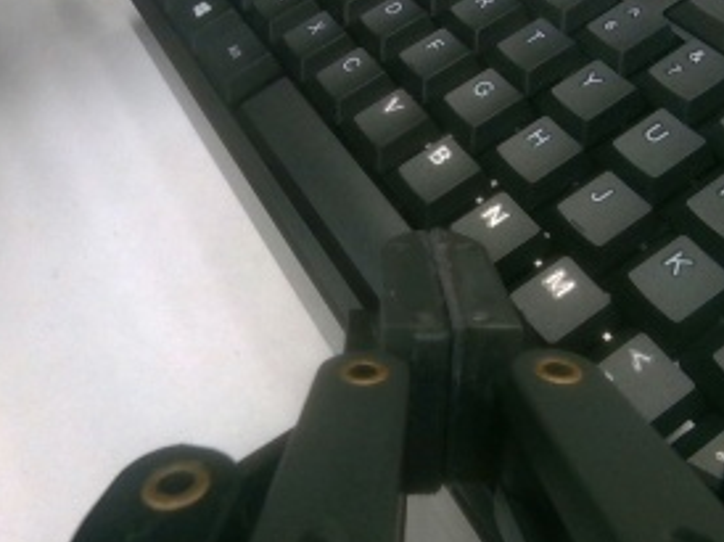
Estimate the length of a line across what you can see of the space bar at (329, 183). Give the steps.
Actual span ≈ 1.6 cm
Opposite edges: (300, 207), (356, 162)
Span in the image = √((356 - 300)² + (207 - 162)²) = 72 px
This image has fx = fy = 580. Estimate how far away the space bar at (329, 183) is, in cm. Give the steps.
Distance = focal length · actual span / span in the image = 580 · 1.6 / 72 = 12.9 cm
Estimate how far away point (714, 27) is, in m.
0.129
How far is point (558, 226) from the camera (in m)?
0.114
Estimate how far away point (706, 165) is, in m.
0.114
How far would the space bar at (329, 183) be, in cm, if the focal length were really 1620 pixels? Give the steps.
Distance = focal length · actual span / span in the image = 1620 · 1.6 / 72 = 36.0 cm
